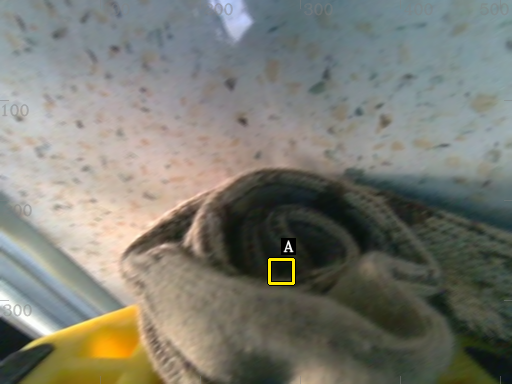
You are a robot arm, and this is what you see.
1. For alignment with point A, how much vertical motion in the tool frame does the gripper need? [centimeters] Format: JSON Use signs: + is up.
{"up_cm": 2.3}
